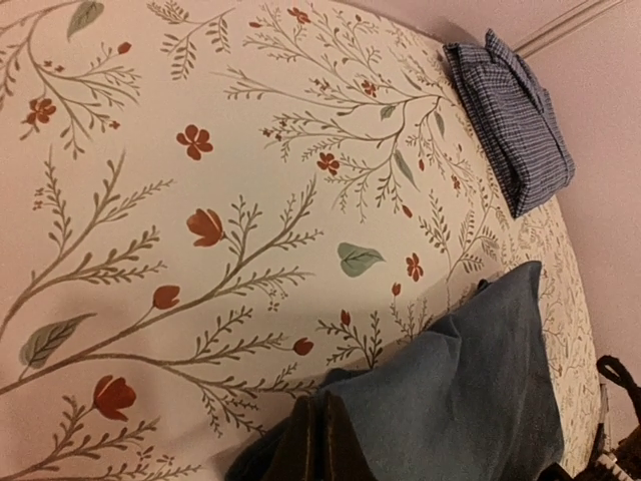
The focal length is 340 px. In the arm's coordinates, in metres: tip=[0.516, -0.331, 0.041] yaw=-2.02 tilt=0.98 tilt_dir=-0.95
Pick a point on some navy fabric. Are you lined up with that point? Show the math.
Navy fabric: pixel (471, 391)
Where the gripper would land if lowered vertically: (260, 396)
Error right in the picture ≈ 0.125 m
Error up in the picture ≈ -0.008 m
Picture right, in the arm's axes = (cos(yaw), sin(yaw)) = (cos(-2.02), sin(-2.02)) = (-0.434, -0.901)
Picture up, in the arm's axes = (-sin(yaw), cos(yaw)) = (0.901, -0.434)
Move = error right × picture right + error up × picture up = 0.125 × (-0.434, -0.901) + (-0.008) × (0.901, -0.434) = (-0.061, -0.109) m
New position = tip + move = (0.516, -0.331) + (-0.061, -0.109) = (0.455, -0.440) m
Distance to move = √((-0.061)² + (-0.109)²) = 0.125 m
Lined up (within 0.02 m)? 0.125 ≥ 0.02, so no
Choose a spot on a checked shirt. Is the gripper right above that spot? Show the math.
Checked shirt: pixel (511, 120)
Where the gripper would land if lowered vertically: (260, 396)
Error right in the picture ≈ 0.251 m
Error up in the picture ≈ 0.243 m
Picture right, in the arm's axes = (cos(yaw), sin(yaw)) = (cos(-2.02), sin(-2.02)) = (-0.434, -0.901)
Picture up, in the arm's axes = (-sin(yaw), cos(yaw)) = (0.901, -0.434)
Move = error right × picture right + error up × picture up = 0.251 × (-0.434, -0.901) + 0.243 × (0.901, -0.434) = (0.110, -0.332) m
New position = tip + move = (0.516, -0.331) + (0.110, -0.332) = (0.626, -0.663) m
Distance to move = √(0.110² + (-0.332)²) = 0.350 m
Lined up (within 0.02 m)? 0.350 ≥ 0.02, so no
